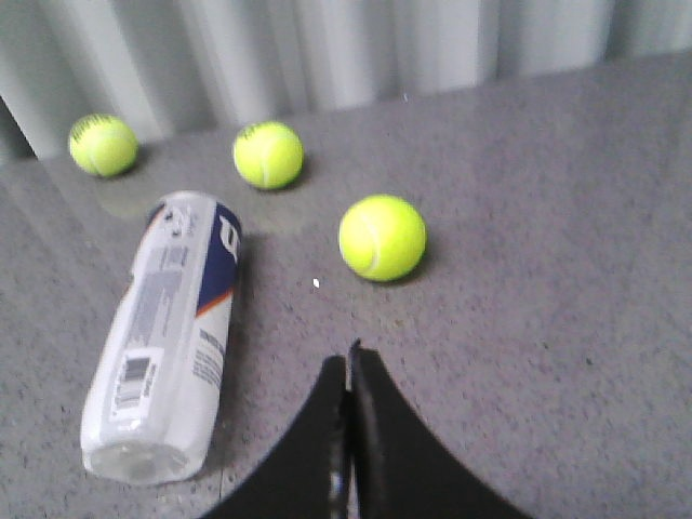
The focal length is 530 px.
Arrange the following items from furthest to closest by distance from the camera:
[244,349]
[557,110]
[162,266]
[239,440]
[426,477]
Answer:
1. [557,110]
2. [244,349]
3. [162,266]
4. [239,440]
5. [426,477]

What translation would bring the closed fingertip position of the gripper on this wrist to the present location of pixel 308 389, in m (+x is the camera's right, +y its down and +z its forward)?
(-0.026, 0.065, 0.244)

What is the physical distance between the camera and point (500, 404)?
333 mm

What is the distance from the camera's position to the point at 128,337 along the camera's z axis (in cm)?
32.4

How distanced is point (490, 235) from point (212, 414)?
0.262 metres

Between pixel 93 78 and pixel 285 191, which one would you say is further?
pixel 93 78

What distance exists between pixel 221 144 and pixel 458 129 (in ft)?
0.899

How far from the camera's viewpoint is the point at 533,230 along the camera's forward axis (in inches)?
17.44

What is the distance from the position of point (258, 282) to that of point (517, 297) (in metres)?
0.205

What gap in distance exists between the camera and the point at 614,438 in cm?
30.7

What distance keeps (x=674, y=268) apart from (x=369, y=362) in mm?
369

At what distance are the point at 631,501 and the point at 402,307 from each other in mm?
182

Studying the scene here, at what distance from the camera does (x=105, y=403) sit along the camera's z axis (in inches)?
11.55

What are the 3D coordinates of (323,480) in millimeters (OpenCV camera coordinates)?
(-2, 30, 69)

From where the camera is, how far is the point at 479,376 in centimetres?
35.0

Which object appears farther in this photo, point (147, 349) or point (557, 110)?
point (557, 110)

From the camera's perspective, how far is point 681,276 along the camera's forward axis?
385mm

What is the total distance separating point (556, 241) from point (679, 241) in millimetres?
87

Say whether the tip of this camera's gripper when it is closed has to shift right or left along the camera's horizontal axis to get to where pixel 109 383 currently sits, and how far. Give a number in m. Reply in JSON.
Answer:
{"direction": "left", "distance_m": 0.134}

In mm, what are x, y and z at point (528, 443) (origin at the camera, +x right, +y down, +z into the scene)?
(108, 115, 312)

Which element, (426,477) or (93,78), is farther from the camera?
(93,78)

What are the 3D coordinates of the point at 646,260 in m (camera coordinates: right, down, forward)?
(0.227, 0.010, 0.401)

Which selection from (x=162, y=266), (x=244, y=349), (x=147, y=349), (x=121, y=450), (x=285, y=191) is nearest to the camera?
(x=121, y=450)

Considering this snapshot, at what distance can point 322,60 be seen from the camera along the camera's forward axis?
64.6cm

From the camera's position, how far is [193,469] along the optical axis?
12.32 inches

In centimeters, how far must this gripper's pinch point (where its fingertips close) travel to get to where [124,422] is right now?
21.5

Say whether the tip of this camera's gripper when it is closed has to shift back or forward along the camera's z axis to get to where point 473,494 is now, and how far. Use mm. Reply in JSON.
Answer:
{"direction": "back", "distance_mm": 51}
